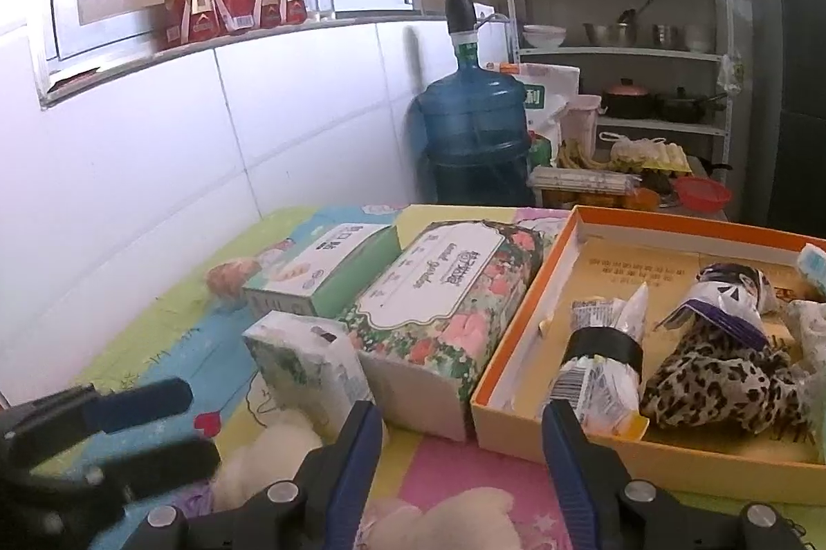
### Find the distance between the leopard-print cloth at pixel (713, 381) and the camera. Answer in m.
Around 0.167m.

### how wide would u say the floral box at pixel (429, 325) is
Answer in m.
About 0.077m across.

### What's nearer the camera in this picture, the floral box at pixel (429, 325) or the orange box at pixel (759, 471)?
The orange box, I think.

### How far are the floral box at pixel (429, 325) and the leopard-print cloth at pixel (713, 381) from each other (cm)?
Approximately 13.7cm.

